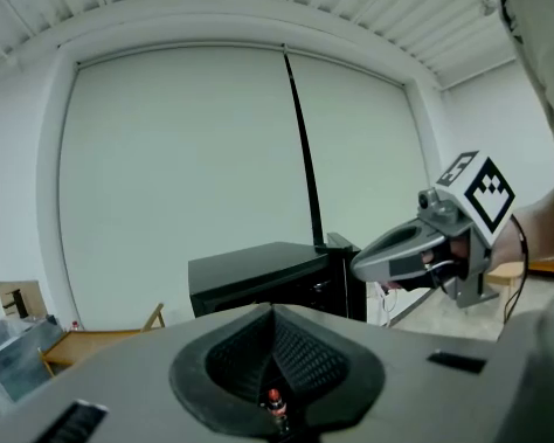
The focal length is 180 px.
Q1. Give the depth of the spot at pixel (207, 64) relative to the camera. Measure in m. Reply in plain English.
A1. The depth of the spot at pixel (207, 64) is 1.007m.

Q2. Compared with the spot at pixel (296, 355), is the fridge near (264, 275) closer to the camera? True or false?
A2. false

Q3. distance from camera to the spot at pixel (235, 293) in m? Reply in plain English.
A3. The distance from the camera to the spot at pixel (235, 293) comes out to 0.331m.

